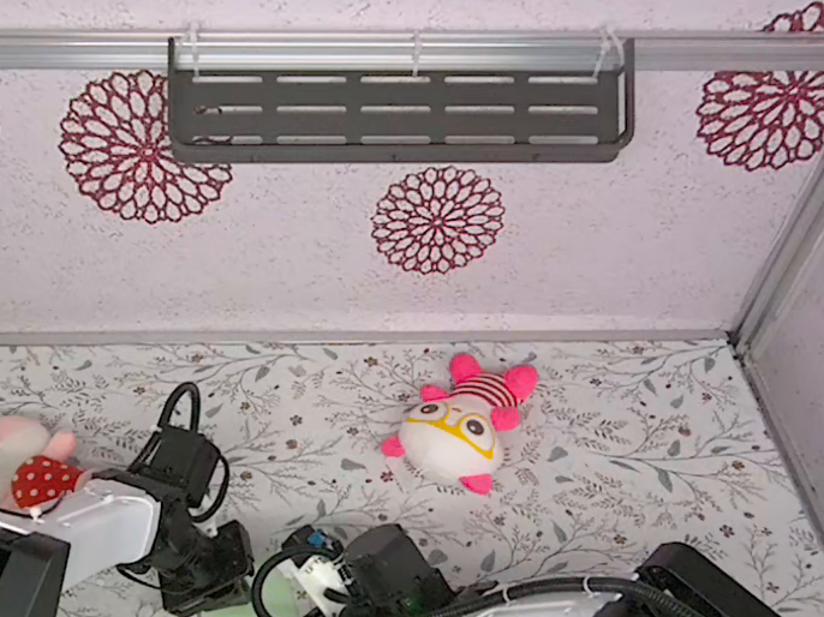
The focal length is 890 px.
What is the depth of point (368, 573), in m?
0.792
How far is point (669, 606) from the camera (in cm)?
58.0
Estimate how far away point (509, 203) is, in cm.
113.5
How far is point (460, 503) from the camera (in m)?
1.063
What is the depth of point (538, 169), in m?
1.087
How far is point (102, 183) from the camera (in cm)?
109.8
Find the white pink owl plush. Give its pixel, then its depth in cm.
(454, 436), 103.0 cm
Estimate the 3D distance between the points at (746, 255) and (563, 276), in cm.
23.5
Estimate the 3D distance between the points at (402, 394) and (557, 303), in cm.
27.9
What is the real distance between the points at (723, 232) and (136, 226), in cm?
76.0
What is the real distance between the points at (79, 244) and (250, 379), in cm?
28.3
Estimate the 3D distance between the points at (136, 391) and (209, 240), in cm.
22.0
